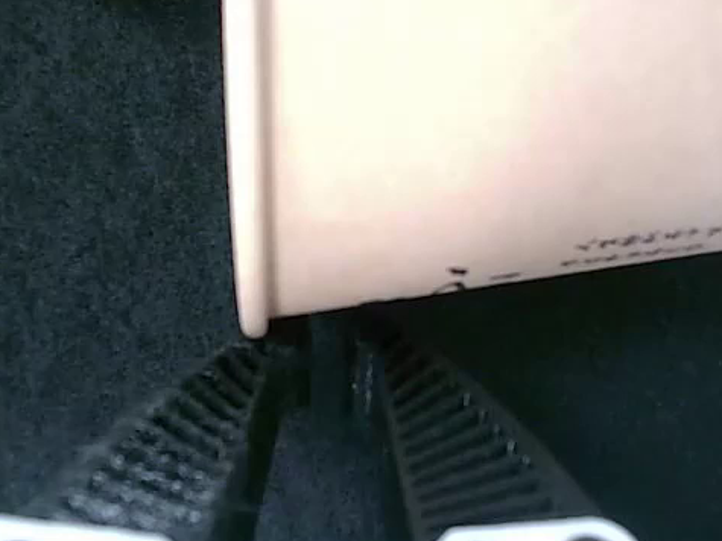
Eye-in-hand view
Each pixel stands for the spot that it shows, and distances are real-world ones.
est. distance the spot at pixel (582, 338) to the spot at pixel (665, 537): 40 mm.
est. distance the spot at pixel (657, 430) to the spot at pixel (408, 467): 69 mm.
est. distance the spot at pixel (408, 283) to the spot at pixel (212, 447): 34 mm.
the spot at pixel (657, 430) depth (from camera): 138 mm.
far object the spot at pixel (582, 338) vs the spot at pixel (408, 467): The spot at pixel (582, 338).
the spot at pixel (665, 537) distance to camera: 137 mm.
